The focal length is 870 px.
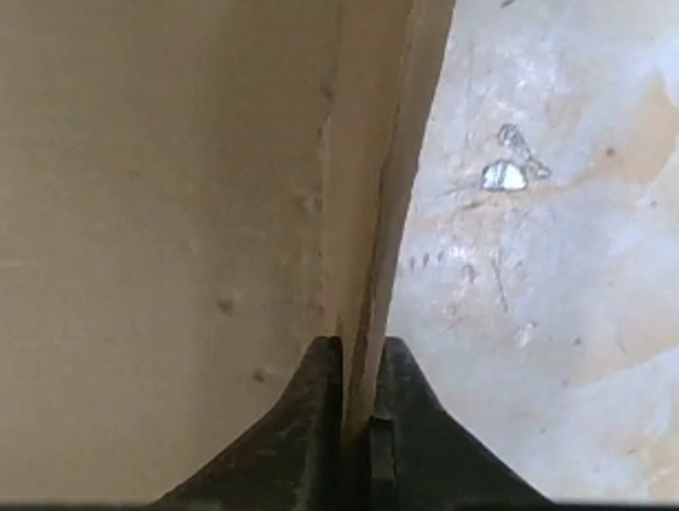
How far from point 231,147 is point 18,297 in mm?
46

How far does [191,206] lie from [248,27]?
3.2cm

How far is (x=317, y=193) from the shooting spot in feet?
0.495

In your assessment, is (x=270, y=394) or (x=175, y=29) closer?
(x=175, y=29)

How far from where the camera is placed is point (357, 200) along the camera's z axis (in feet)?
0.470

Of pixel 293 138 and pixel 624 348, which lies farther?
pixel 624 348

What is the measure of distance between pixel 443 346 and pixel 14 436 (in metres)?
0.082

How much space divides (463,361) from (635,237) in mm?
41

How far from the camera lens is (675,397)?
17.5 cm

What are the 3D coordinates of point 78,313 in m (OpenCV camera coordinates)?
(-0.046, 0.010, 0.155)

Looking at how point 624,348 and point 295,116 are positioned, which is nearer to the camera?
point 295,116

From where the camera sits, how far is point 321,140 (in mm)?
148

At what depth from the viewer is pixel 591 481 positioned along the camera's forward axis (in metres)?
0.180

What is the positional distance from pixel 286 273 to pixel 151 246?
0.079 feet

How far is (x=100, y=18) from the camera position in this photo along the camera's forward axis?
140 mm

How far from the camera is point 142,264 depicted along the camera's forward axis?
0.154 m

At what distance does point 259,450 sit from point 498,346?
0.082 m

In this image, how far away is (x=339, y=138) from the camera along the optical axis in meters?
0.146

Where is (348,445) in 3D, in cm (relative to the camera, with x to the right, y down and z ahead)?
(0.1, 2.2, 10.1)

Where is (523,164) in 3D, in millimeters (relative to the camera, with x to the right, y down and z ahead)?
(34, -17, 158)

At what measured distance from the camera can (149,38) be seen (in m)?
0.142
